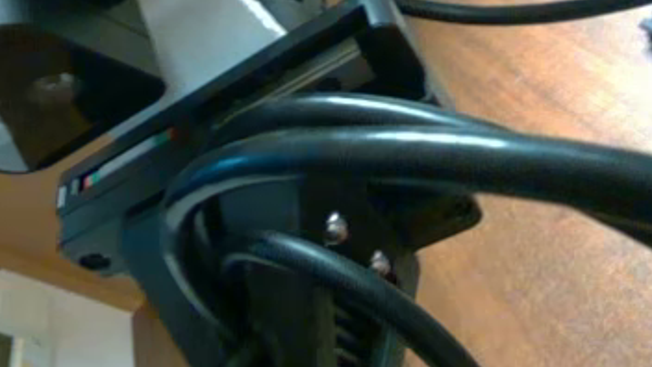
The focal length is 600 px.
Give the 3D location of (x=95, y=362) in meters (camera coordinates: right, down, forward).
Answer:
(-0.337, 0.261, 0.843)

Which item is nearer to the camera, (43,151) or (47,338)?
(43,151)

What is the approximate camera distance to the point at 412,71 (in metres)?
0.135

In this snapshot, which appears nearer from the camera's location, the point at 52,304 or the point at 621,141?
the point at 621,141

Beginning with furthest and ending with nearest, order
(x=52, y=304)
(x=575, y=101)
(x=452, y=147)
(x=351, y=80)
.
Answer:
(x=52, y=304)
(x=575, y=101)
(x=351, y=80)
(x=452, y=147)

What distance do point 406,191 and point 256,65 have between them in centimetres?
4.9

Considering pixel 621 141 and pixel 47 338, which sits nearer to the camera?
pixel 621 141

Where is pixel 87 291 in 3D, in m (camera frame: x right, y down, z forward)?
(-0.381, 0.173, 0.928)

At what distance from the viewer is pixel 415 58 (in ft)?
0.434

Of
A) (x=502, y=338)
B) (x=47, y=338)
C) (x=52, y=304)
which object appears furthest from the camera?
(x=52, y=304)

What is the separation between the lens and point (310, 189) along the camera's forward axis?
119 mm

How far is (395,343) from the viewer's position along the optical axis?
14.0 cm

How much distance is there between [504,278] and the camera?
0.498m

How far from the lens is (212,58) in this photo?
0.439ft

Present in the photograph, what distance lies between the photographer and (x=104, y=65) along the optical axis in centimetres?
10.0

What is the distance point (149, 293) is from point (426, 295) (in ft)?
1.473

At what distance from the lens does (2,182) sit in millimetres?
794

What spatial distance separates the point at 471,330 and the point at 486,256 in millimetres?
65

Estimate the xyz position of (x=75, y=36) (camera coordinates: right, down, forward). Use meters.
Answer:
(-0.039, -0.023, 0.092)

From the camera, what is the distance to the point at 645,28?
0.494 m

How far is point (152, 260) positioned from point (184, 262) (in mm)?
18

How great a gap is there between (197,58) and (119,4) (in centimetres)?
2.9

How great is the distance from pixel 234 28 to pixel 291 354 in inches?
2.75
